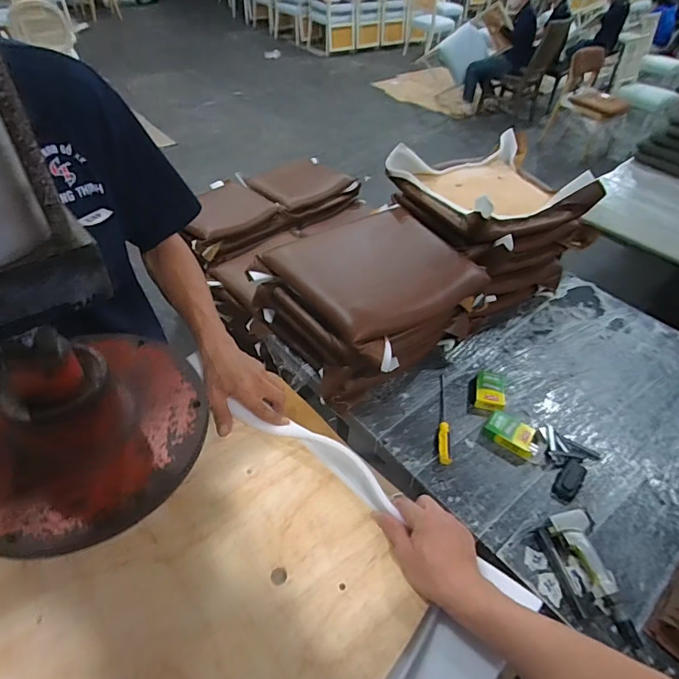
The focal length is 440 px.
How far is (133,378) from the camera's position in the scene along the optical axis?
0.287 m

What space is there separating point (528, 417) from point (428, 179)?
2.605 ft

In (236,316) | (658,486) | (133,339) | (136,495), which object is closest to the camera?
(136,495)

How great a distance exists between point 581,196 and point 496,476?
0.861m

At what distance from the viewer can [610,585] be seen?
0.882 metres

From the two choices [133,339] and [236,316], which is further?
[236,316]

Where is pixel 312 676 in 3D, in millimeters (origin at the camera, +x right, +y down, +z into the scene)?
(-27, 344, 453)

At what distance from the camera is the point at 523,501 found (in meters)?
1.018

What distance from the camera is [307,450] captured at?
25.64 inches

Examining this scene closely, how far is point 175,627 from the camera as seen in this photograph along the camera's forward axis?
47.0cm

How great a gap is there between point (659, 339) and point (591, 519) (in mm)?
734

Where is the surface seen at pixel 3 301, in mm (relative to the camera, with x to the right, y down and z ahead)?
(-123, -14, 162)

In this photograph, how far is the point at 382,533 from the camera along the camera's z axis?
571 mm

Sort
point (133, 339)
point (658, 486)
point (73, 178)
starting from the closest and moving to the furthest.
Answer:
point (133, 339)
point (73, 178)
point (658, 486)

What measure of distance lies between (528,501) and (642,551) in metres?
0.237

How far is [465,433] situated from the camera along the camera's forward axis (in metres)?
1.136

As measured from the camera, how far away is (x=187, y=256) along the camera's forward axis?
2.381 feet

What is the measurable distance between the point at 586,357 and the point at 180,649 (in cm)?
129.7

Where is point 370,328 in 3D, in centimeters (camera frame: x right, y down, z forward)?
(7.0, -2.5, 100.0)

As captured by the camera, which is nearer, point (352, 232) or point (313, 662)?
point (313, 662)

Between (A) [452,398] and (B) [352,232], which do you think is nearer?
(A) [452,398]

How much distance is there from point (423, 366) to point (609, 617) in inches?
27.26

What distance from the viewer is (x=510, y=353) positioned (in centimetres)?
134.4
